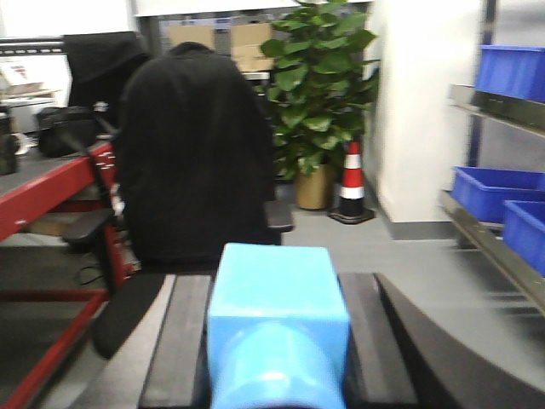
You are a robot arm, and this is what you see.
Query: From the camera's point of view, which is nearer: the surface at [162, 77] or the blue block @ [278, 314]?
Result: blue block @ [278, 314]
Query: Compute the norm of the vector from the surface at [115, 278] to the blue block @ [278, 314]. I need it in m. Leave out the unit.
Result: 1.36
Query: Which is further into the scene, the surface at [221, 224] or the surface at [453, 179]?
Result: surface at [453, 179]
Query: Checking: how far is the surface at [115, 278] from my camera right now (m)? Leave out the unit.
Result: 1.33
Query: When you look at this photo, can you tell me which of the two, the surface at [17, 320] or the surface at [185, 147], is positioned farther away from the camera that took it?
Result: surface at [17, 320]
